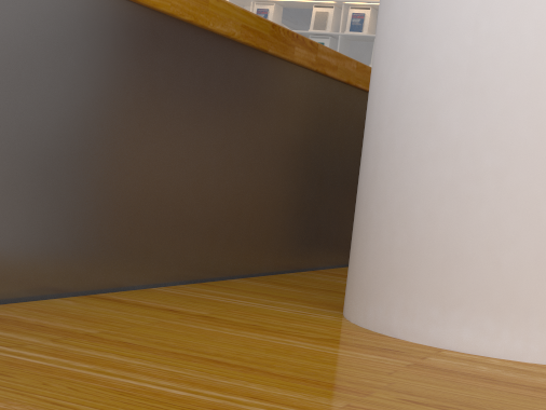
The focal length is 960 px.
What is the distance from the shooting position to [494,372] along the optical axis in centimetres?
93

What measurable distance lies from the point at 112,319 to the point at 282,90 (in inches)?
27.5

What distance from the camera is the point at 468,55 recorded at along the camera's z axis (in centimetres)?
104

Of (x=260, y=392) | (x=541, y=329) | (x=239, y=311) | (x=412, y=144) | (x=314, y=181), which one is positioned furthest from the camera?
(x=314, y=181)

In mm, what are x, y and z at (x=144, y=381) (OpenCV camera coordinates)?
(-98, 135, 740)

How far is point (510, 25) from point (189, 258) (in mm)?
596

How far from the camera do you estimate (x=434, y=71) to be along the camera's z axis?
1066mm

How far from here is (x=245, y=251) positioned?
1550 millimetres

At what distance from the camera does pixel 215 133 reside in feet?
4.65

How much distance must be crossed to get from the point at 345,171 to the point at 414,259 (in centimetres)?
85

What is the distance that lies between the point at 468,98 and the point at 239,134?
1.71 feet

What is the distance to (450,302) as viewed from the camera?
3.41ft

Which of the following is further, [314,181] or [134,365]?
[314,181]

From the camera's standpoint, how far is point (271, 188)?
1608 millimetres

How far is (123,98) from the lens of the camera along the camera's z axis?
47.4 inches

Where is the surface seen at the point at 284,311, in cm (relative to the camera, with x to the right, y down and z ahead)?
(1, 13, 120)

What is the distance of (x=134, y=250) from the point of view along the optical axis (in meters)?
1.26

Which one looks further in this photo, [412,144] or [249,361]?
[412,144]

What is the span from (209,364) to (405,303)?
32 cm

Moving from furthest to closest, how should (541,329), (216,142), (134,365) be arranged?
1. (216,142)
2. (541,329)
3. (134,365)

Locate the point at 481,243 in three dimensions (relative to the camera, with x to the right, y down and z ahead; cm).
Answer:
(23, 4, 102)

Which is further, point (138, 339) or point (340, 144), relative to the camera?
point (340, 144)

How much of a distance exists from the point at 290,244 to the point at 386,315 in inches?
24.4
